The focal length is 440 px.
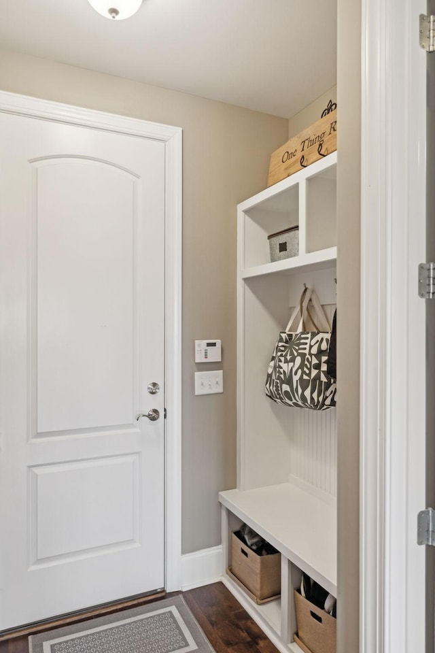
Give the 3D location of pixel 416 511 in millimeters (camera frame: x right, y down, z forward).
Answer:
(472, 439, 1046)

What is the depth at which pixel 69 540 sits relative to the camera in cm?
200

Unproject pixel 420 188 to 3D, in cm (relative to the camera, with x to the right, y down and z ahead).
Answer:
(48, -33, 104)

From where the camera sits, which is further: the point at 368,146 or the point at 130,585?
the point at 130,585

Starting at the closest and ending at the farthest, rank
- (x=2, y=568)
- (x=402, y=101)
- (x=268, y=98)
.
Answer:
(x=402, y=101) → (x=2, y=568) → (x=268, y=98)

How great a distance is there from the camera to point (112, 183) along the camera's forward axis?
209cm

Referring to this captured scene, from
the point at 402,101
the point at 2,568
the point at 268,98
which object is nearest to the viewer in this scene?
the point at 402,101

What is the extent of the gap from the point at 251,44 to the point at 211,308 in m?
1.19

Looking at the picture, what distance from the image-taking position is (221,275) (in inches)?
91.7

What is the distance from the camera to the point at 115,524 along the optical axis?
208 centimetres

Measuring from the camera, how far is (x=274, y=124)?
2.48 m

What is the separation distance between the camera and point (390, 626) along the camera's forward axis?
1011mm

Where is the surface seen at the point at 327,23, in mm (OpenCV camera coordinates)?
(430, -1186, 1727)

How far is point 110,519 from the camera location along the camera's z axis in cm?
207

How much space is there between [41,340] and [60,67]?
1225mm

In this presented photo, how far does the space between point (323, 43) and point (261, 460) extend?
1981mm

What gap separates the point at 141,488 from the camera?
84.3 inches

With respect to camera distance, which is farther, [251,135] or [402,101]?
[251,135]

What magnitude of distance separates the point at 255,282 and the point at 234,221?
0.35 m

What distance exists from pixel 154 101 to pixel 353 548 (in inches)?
82.1

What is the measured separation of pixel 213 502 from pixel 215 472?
0.16m

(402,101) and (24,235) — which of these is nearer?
(402,101)

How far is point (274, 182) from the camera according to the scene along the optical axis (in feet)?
7.40
